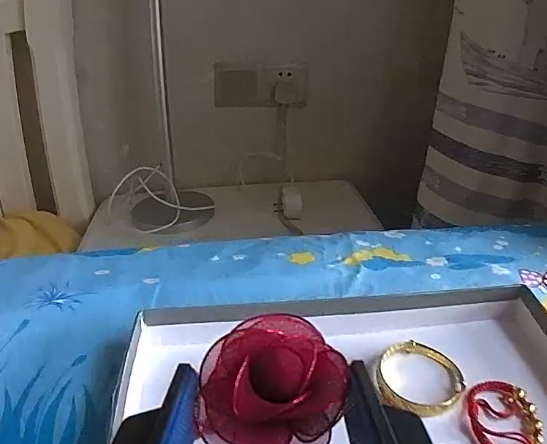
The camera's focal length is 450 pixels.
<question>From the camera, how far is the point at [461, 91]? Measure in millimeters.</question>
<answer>619 mm</answer>
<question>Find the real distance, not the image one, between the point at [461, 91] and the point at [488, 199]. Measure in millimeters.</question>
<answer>167 mm</answer>
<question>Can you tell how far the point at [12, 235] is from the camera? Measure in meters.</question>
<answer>0.712 m</answer>
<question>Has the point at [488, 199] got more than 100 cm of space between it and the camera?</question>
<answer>Nope</answer>
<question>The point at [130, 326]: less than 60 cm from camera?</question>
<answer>Yep</answer>
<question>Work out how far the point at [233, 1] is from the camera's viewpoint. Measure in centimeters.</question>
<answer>75.9 cm</answer>
